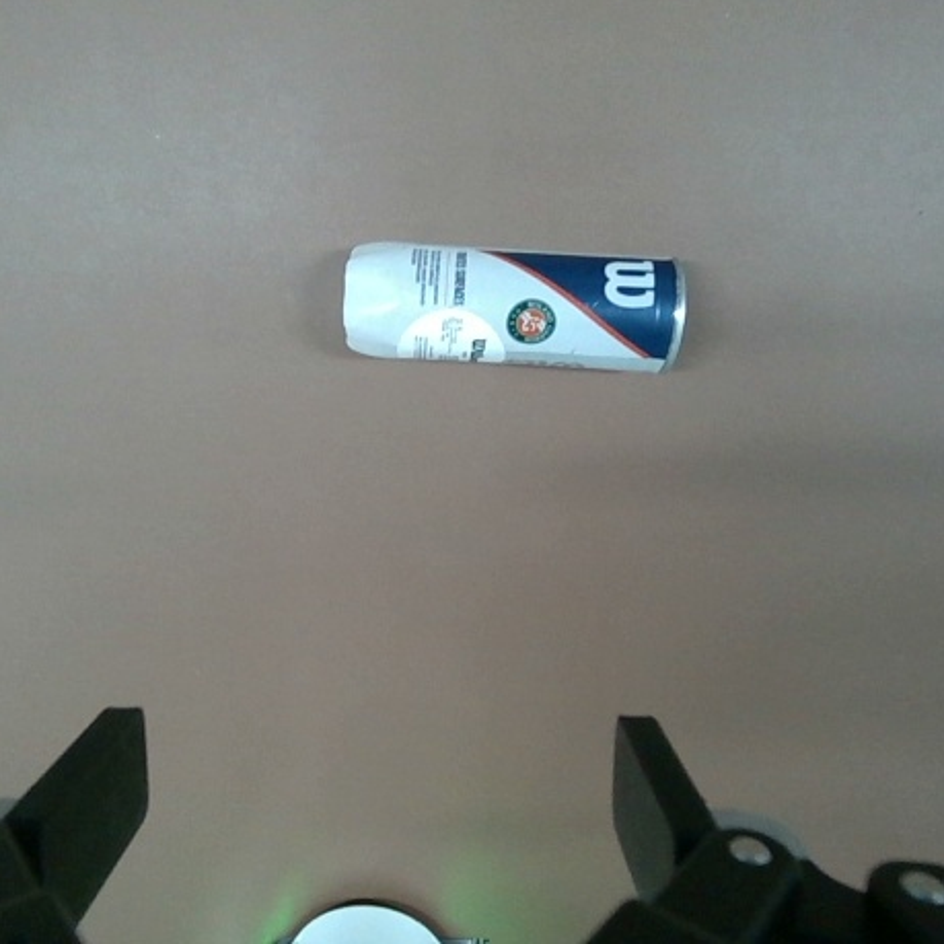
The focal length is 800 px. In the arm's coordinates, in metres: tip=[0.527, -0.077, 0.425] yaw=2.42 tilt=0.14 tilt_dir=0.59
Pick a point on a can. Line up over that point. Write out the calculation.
Can: at (418, 301)
Where the gripper would land: (438, 412)
Offset right in the image ≈ -0.008 m
Offset up in the image ≈ 0.083 m
Image right, in the arm's axes = (cos(yaw), sin(yaw)) = (cos(2.42), sin(2.42)) = (-0.751, 0.661)
Image up, in the arm's axes = (-sin(yaw), cos(yaw)) = (-0.661, -0.751)
Move = offset right * image right + offset up * image up = -0.008 * (-0.751, 0.661) + 0.083 * (-0.661, -0.751) = (-0.049, -0.068) m
New position = tip + move = (0.527, -0.077) + (-0.049, -0.068) = (0.478, -0.145) m
Distance to move = sqrt((-0.049)^2 + (-0.068)^2) = 0.084 m
Lined up before the move (within 0.02 m)? 0.084 >= 0.02, so no
